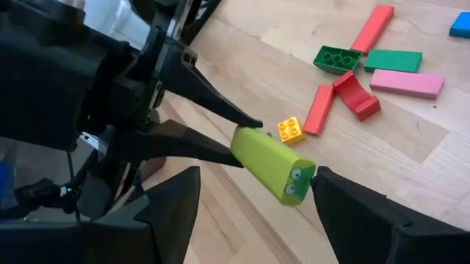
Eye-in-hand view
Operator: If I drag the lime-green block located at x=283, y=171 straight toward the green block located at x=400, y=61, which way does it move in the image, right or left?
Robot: right
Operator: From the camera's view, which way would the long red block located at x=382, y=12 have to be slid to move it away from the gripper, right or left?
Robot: right
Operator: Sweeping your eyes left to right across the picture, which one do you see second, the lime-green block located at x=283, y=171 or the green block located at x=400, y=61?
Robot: the green block
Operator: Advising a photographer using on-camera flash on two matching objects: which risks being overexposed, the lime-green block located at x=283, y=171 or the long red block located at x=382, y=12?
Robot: the lime-green block
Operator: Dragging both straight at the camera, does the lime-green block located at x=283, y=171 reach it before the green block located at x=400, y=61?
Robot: yes
